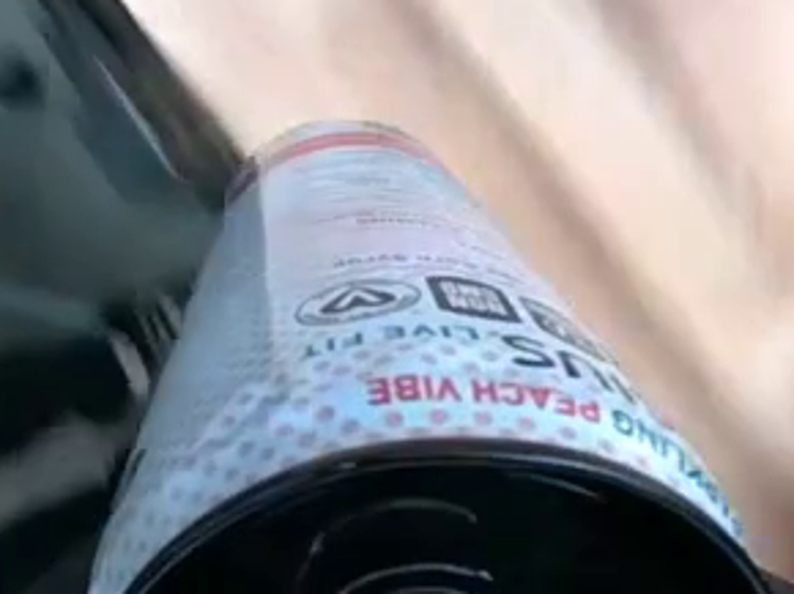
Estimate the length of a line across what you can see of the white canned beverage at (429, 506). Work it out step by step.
Real span ≈ 5.0 cm
Edge pixels: (113, 506), (726, 506)
Apparent span = 726 - 113 = 613 px
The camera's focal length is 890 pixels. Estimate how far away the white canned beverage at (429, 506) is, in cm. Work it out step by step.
Distance from the camera = focal length * real span / apparent span = 890 * 5.0 / 613 = 7.3 cm
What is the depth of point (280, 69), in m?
0.352
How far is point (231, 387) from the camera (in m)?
0.080
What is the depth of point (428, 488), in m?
0.067
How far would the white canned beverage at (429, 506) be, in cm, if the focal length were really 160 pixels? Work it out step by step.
Distance from the camera = focal length * real span / apparent span = 160 * 5.0 / 613 = 1.3 cm
